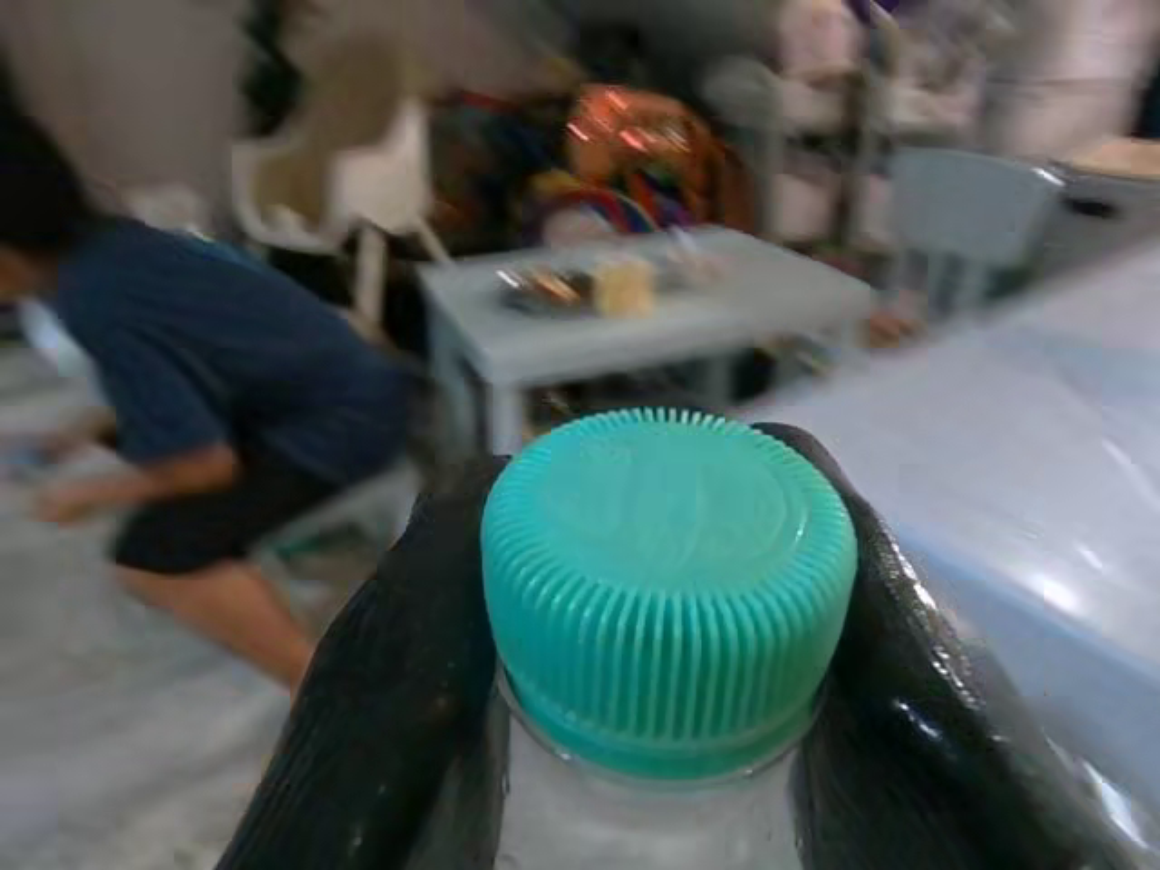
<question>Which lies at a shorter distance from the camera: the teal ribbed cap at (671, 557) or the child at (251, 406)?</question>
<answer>the teal ribbed cap</answer>
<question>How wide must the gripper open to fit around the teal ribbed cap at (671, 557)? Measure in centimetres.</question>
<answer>3.0cm</answer>
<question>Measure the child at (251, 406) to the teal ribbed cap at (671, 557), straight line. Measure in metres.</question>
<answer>0.933m</answer>
